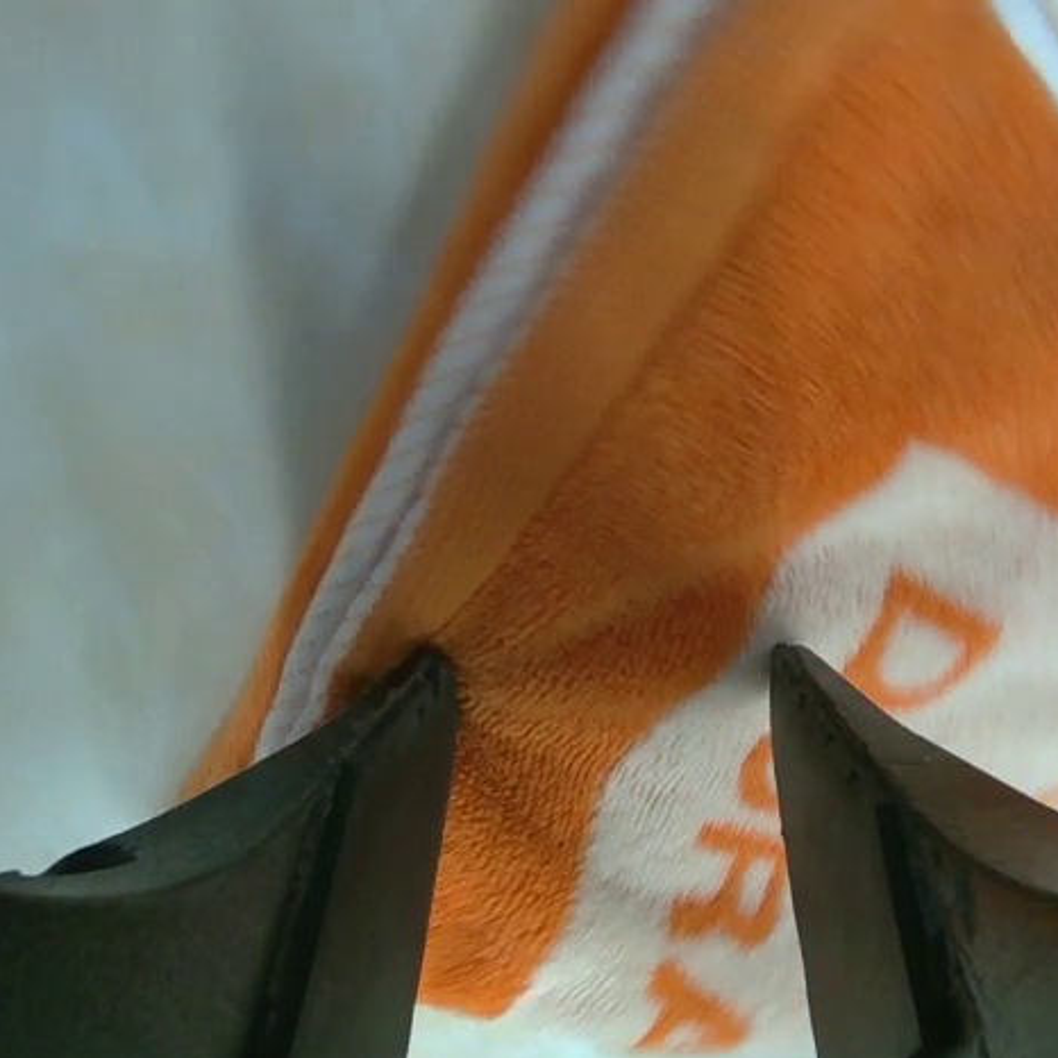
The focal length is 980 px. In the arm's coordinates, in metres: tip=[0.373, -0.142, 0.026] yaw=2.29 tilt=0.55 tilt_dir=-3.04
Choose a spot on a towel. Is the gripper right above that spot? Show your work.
Towel: at (916, 375)
Going straight down, the gripper lands at: (604, 666)
Offset right in the image ≈ 0.048 m
Offset up in the image ≈ 0.041 m
Image right, in the arm's axes = (cos(yaw), sin(yaw)) = (cos(2.29), sin(2.29)) = (-0.659, 0.752)
Image up, in the arm's axes = (-sin(yaw), cos(yaw)) = (-0.752, -0.659)
Move = offset right × image right + offset up × image up = 0.048 × (-0.659, 0.752) + 0.041 × (-0.752, -0.659) = (-0.062, 0.009) m
Goal = tip + move = (0.373, -0.142) + (-0.062, 0.009) = (0.311, -0.133) m
Length of the move = √((-0.062)² + 0.009²) = 0.063 m
Lined up (within 0.02 m)? 0.063 ≥ 0.02, so no
